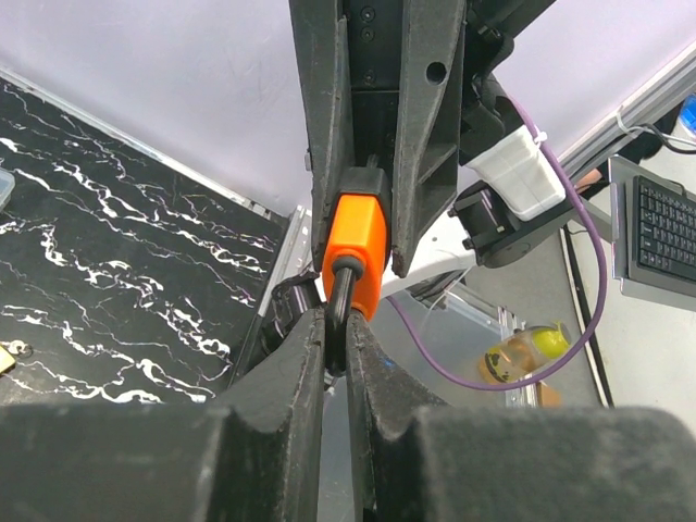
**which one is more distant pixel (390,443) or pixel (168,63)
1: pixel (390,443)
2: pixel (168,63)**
2

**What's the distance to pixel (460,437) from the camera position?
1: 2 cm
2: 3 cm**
2

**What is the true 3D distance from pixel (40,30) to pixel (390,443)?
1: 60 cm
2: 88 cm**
2

